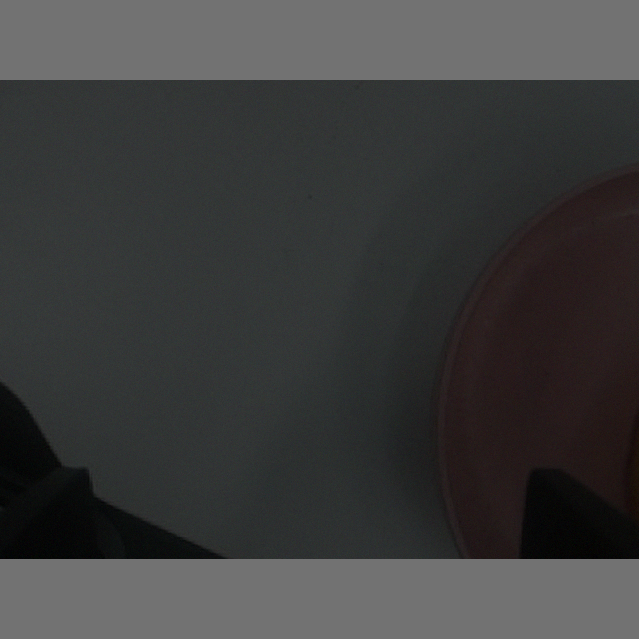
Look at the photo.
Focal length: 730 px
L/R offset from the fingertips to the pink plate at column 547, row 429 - 3.8 in right.
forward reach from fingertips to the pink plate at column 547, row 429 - 6.1 in.
